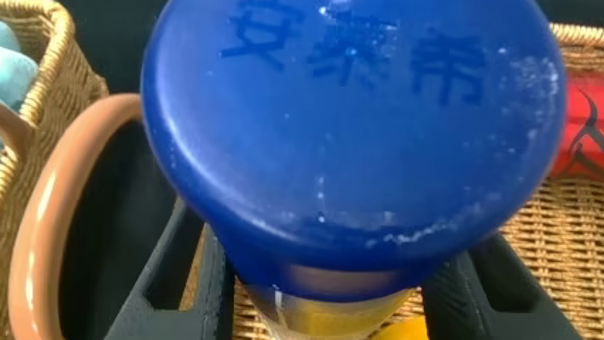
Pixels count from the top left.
Prompt: Please tell me the depth of the point at <590, 94> as seen from the camera. Report lengths in millimetres. Leave out the unit.
Response: 239

Prompt: Please tell me the depth of the point at <129, 70> as seen from the camera. Report lengths in millimetres. Leave out the unit.
Response: 298

Prompt: Please tell me the depth of the point at <51, 27> as seen from the camera. Report lengths in millimetres. Leave out the unit.
Response: 230

Prompt: Please tell me the depth of the point at <230, 29> as seen from the camera. Report lengths in millimetres. Leave out the unit.
Response: 61

Prompt: Please tell me the depth of the point at <90, 133> as seen from the camera. Report lengths in millimetres. Leave out the unit.
Response: 146

Prompt: Please tell me the depth of the point at <129, 272> as seen from the camera. Report lengths in millimetres. Leave out the unit.
Response: 243

Prompt: How far is the point at <570, 281> from me, looking through this camera? Report lengths in millimetres. Leave out the unit.
Response: 244

